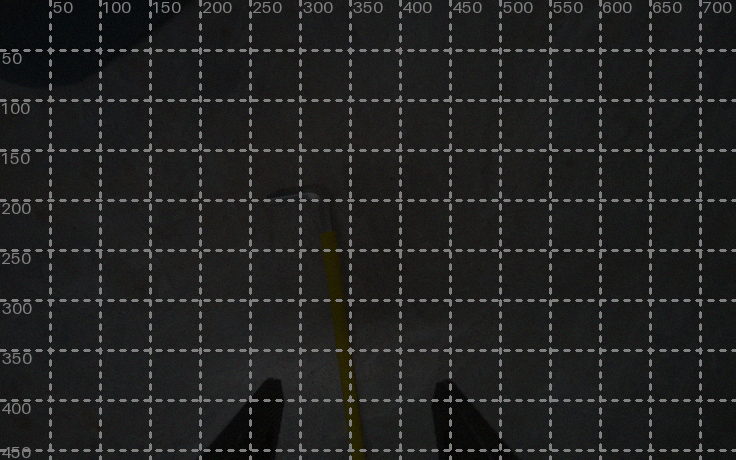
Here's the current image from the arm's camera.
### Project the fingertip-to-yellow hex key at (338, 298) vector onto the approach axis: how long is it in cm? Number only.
6.2

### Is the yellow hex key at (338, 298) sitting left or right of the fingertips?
left

